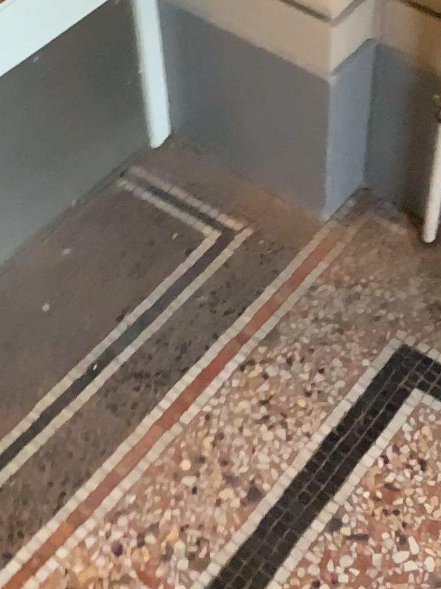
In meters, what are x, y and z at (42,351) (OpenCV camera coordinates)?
(-0.25, 0.08, 1.54)

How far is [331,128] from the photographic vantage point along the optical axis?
60.2 inches

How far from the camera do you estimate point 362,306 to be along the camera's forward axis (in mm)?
1563

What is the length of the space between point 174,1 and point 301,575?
2.69 feet

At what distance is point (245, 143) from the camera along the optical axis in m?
1.68

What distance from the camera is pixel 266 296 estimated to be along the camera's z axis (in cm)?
158

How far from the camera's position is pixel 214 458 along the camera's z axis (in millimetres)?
1426

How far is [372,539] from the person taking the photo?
53.0 inches

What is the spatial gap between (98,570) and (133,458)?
15 cm

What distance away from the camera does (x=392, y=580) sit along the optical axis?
4.31ft

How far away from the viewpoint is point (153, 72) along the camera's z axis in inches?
65.2

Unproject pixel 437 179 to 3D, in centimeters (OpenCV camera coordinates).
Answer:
(32, -17, 157)

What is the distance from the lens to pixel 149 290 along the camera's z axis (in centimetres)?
160

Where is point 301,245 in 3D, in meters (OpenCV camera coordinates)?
(0.12, -0.07, 1.64)
